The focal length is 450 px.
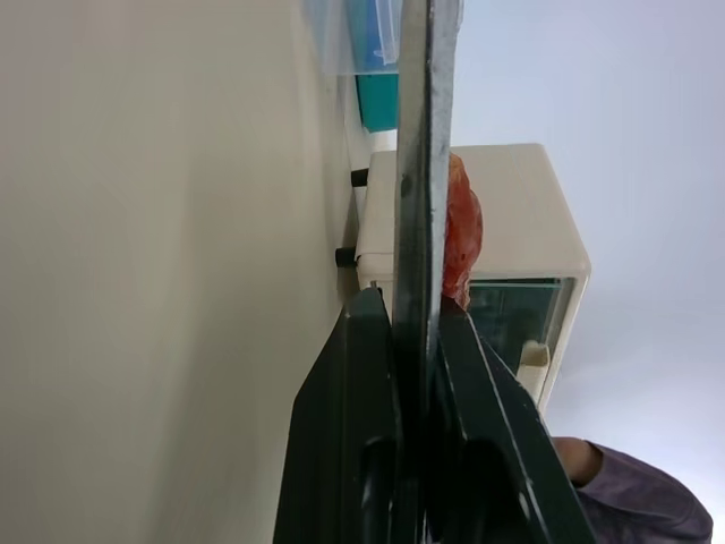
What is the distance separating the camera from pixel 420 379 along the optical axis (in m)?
0.063

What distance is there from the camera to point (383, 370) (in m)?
0.062

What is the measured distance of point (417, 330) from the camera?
0.064 meters

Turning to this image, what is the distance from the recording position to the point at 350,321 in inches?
2.88

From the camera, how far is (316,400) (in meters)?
0.063

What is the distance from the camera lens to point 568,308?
30.9 centimetres

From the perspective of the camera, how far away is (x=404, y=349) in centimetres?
6.6

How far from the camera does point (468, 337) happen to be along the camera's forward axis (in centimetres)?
6.8

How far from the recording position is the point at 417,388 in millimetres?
63
